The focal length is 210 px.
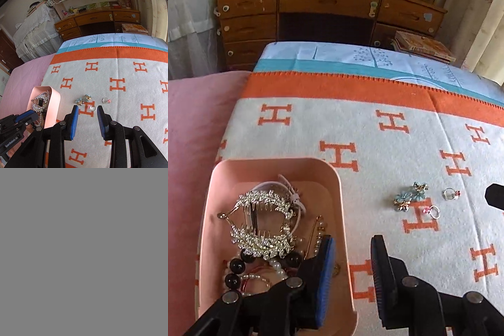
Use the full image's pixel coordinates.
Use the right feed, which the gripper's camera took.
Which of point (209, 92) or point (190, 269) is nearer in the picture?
point (190, 269)

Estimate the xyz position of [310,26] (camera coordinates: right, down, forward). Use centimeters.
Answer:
(-15.2, -75.8, 95.7)

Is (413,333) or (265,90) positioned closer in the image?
(413,333)

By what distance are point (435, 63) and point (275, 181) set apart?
1.608ft

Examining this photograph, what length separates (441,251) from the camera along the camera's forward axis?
0.690 feet

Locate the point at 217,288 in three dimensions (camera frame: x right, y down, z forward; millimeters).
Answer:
(-117, 111, 157)

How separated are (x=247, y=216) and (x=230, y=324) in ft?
0.483

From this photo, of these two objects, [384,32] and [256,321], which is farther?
[384,32]

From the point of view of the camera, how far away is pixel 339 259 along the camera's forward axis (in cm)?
19.3

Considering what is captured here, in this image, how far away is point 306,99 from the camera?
1.050 ft

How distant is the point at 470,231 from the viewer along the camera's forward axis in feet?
0.739

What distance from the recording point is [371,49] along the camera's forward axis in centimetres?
44.8

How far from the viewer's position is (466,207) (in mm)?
243

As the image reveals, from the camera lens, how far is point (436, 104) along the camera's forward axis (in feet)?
1.160

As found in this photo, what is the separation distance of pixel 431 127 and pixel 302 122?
0.659ft

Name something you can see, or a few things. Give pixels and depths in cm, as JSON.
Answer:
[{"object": "pink tray", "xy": [220, 180], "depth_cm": 19.8}]

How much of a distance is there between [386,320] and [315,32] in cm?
123.0

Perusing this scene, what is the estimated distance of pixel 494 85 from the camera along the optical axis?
18.53 inches
